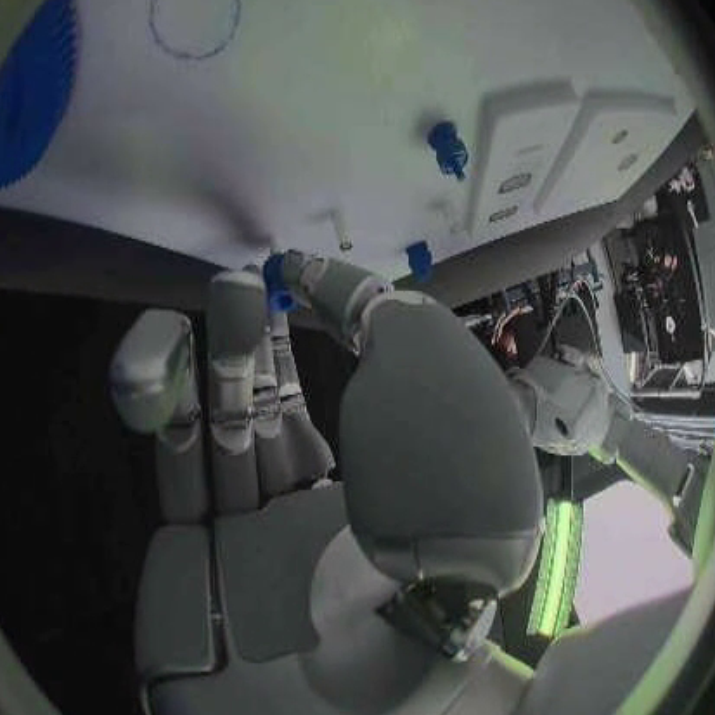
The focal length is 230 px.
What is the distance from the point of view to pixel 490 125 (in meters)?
0.08

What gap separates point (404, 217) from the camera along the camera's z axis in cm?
15.0

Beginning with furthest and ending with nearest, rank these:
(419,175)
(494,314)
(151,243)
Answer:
(494,314) → (419,175) → (151,243)

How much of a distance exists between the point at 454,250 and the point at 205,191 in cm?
22.8

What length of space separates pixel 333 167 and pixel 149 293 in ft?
0.51

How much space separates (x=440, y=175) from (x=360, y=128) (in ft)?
0.20

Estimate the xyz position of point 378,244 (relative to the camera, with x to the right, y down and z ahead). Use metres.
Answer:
(0.017, -0.072, 0.179)

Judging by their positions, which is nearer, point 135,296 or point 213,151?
point 213,151

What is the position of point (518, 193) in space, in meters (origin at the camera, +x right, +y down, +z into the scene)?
(0.121, -0.094, 0.134)

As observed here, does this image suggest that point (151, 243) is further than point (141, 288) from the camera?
No

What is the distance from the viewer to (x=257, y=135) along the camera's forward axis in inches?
2.58

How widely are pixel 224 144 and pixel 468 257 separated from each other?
10.94 inches

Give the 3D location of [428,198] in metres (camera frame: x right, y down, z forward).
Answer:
(0.048, -0.082, 0.135)

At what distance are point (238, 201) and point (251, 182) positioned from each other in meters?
0.01

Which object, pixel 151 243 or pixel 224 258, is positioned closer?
pixel 151 243

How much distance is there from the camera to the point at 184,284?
144mm

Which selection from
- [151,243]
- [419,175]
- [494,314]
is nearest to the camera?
[151,243]

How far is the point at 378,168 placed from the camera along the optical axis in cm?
10.2

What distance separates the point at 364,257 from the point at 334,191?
83 millimetres

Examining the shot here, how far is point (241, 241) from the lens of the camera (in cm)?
11.8

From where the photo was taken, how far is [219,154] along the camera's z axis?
0.07m

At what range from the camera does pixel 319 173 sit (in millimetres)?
95

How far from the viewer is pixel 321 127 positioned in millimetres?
72
